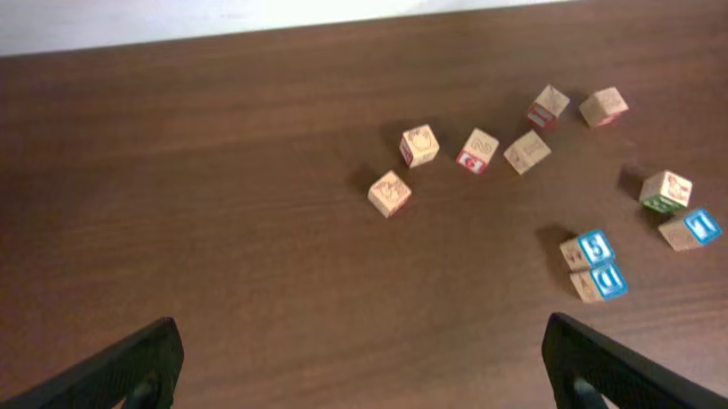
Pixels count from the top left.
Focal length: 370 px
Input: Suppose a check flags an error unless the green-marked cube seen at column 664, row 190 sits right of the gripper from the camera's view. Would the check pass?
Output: yes
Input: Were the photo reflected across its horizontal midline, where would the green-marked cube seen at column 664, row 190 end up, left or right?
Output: right
